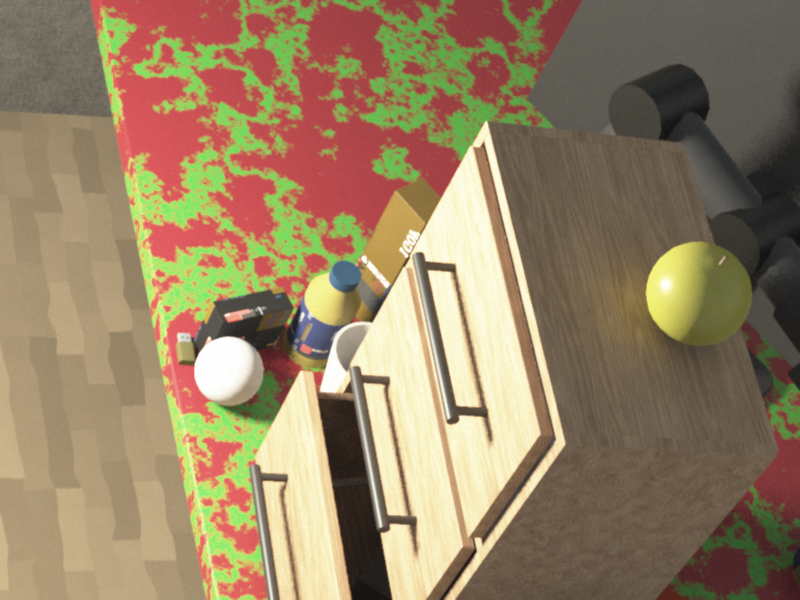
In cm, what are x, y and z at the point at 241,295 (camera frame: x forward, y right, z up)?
(215.7, -15.6, 0.4)

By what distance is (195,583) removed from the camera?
123.93 inches

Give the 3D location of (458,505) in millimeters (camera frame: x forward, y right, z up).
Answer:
(1764, 47, -165)

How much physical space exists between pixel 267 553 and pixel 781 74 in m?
0.69

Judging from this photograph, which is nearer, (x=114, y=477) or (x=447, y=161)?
(x=447, y=161)

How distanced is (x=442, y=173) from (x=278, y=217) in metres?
0.22

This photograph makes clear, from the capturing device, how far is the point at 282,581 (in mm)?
2010

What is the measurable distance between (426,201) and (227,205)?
0.26 m

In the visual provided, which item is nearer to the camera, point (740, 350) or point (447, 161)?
point (740, 350)

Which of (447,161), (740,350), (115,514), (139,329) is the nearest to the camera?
(740,350)

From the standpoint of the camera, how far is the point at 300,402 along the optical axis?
78.74 inches

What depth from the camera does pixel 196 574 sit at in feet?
10.36

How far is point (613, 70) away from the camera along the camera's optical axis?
229.0 cm

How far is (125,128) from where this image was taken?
2.33 meters

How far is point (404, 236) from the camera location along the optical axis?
2176 mm

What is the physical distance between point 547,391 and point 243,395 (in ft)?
1.79

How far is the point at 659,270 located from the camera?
1679 millimetres
